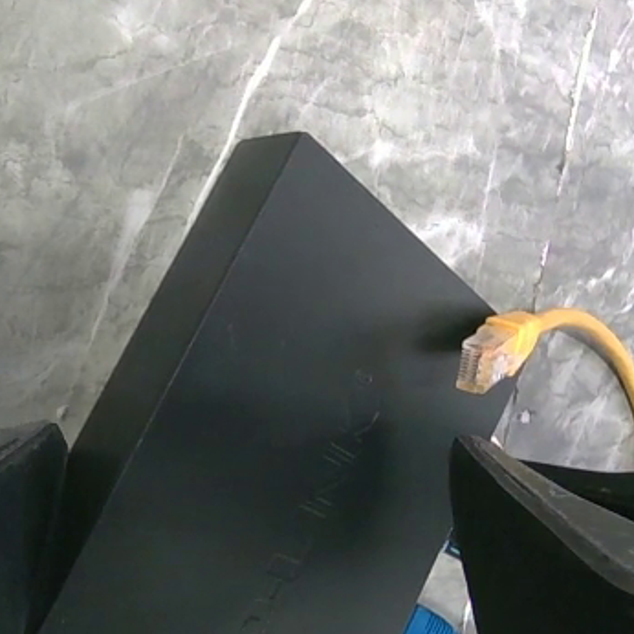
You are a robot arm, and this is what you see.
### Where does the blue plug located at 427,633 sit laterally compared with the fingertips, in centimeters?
Right by 4.9 centimetres

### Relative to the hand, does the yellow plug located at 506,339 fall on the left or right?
Right

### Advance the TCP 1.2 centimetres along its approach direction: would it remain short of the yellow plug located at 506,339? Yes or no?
Yes

